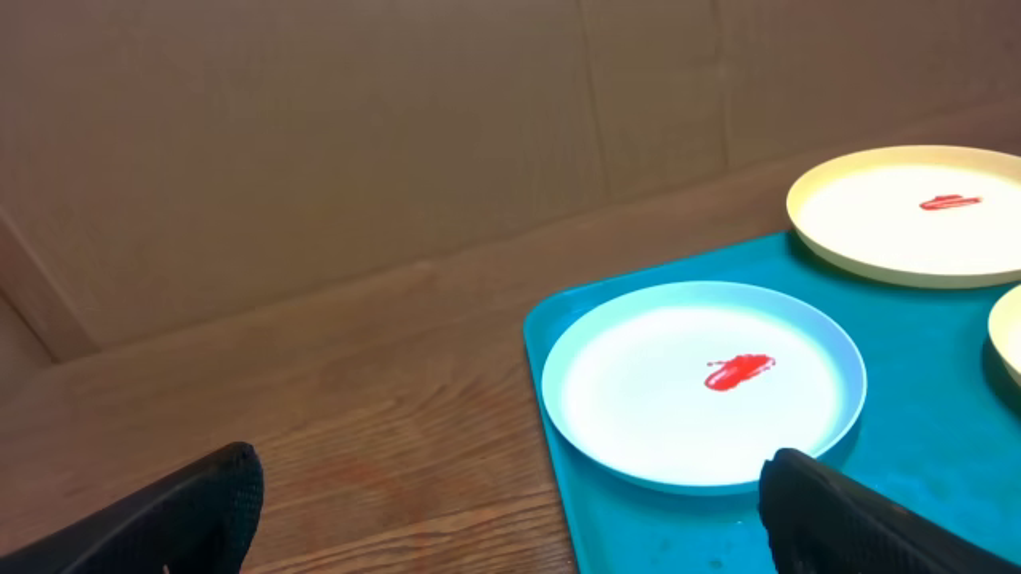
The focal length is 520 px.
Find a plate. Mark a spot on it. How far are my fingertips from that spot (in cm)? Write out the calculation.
Where the fingertips would meet: pixel (507, 472), depth ~ 9.5 cm
Plate: pixel (704, 375), depth ~ 33.0 cm
Ahead = object depth - fingertip depth = 33.0 - 9.5 = 23.5 cm
Right of the fingertips ~ 12.3 cm
Down from the fingertips ~ 2.2 cm
Straight-line distance = sqrt(ahead**2 + right**2 + down**2) = sqrt(23.5**2 + 12.3**2 + 2.2**2) = 26.6 cm
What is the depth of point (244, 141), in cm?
53.7
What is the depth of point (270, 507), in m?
0.334
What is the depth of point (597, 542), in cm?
25.6
